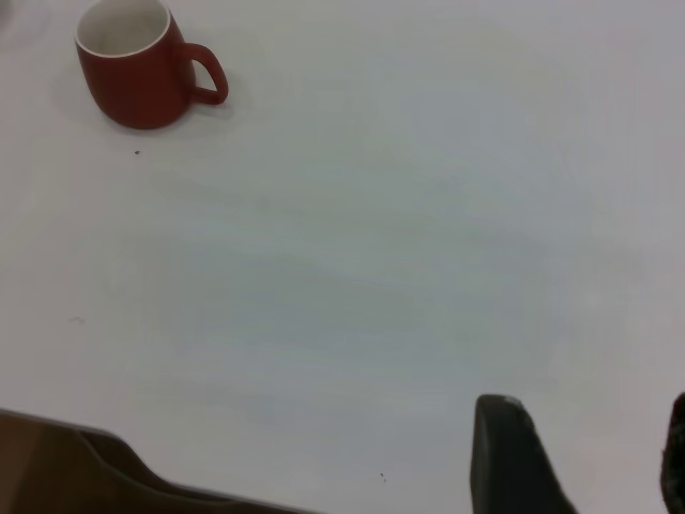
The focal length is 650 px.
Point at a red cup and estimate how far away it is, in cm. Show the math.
Location: (134, 64)
Edges: (87, 82), (185, 41)
Apparent size = sqrt((185 - 87)^2 + (82 - 41)^2) = 106 px
Real size: about 9.0 cm
Depth = focal length * real size / apparent size = 650 * 9.0 / 106 = 55.2 cm
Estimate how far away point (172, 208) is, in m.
0.555
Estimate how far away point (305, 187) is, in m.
0.561
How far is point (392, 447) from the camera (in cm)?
45.3
